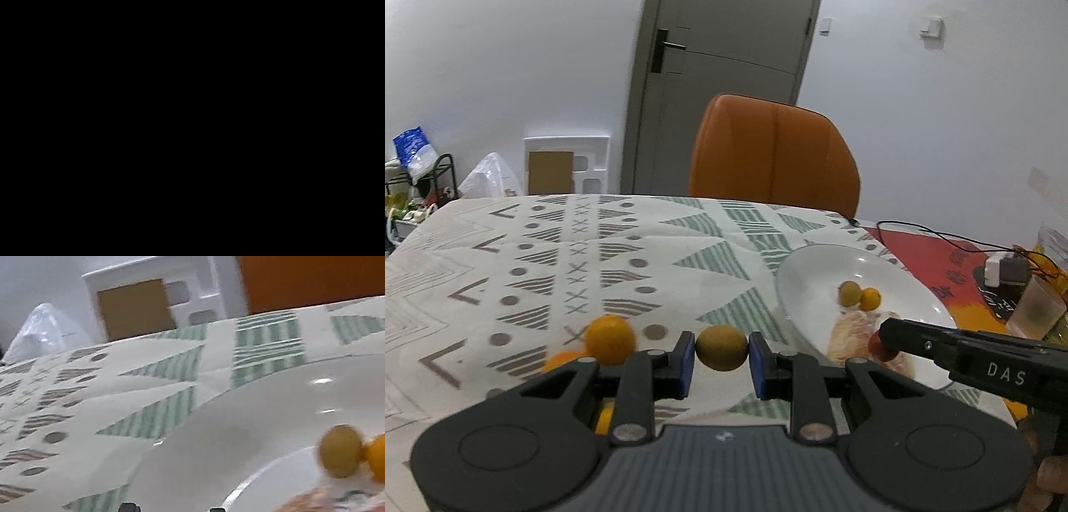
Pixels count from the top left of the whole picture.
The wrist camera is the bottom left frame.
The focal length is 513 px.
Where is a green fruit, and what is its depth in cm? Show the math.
Pixel: (340, 450)
Edge pixels: (340, 424), (340, 478)
Span in the image = 478 − 424 = 54 px
Actual span ≈ 2.7 cm
Depth = focal length × actual span / span in the image = 513 × 2.7 / 54 = 25.7 cm
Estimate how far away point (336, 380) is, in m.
0.29
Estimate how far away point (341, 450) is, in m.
0.24
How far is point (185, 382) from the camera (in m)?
0.40
